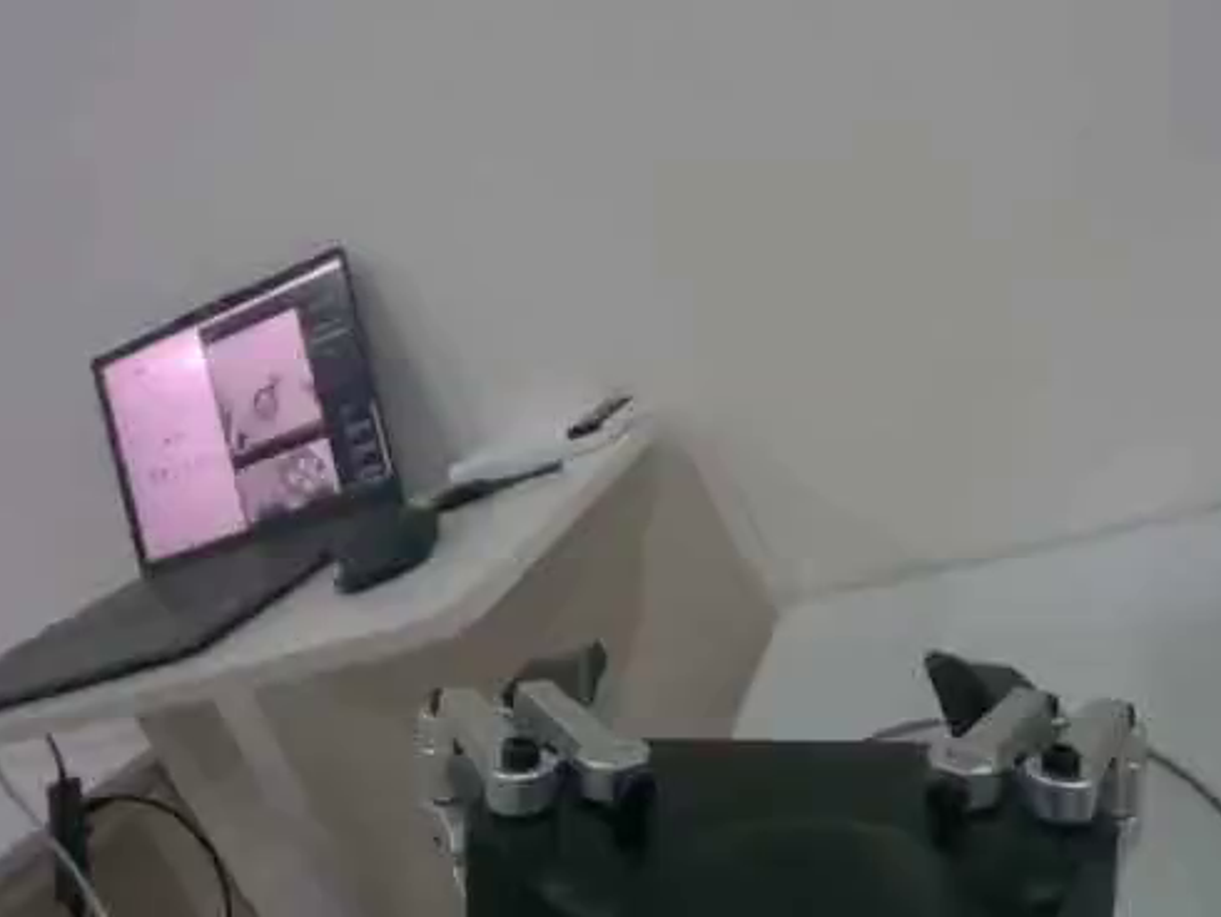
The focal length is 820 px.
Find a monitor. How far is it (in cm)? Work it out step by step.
Position in the image: (237, 392)
Edges: (213, 304), (274, 525)
Apparent span = sqrt((274 - 213)**2 + (525 - 304)**2) = 229 px
Real span ~ 23.7 cm
Depth = focal length * real span / apparent span = 820 * 23.7 / 229 = 84.9 cm
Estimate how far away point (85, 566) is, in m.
1.04
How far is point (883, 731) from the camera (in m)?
0.55
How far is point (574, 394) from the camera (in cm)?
77.6
